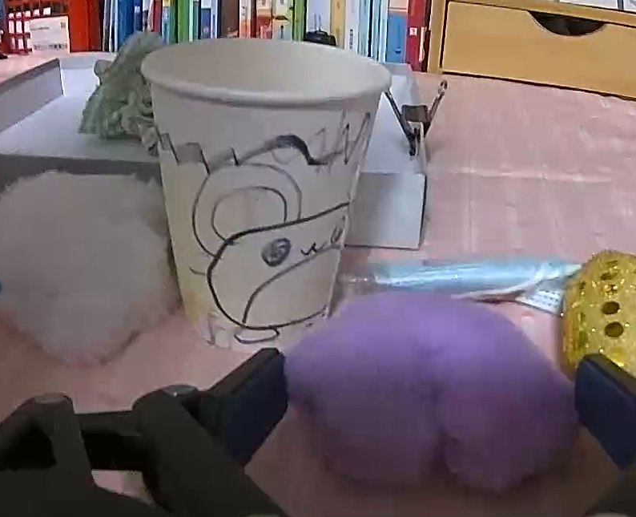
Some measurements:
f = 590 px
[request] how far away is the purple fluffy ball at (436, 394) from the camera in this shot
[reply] The purple fluffy ball at (436, 394) is at a depth of 141 millimeters.
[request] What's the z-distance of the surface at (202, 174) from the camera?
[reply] In this image, the depth of the surface at (202, 174) is roughly 162 millimeters.
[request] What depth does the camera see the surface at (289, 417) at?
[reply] Looking through the camera, the surface at (289, 417) is about 169 millimeters away.
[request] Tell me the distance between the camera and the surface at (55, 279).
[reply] The surface at (55, 279) appears at a camera distance of 176 millimeters.
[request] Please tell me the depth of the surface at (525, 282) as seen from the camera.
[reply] The z-distance from the camera to the surface at (525, 282) is 198 millimeters.
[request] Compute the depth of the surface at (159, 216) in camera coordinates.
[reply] The distance from the camera to the surface at (159, 216) is 211 millimeters.
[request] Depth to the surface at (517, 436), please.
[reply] The depth of the surface at (517, 436) is 132 millimeters.
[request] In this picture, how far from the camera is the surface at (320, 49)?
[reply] The distance between the lens and the surface at (320, 49) is 200 millimeters.
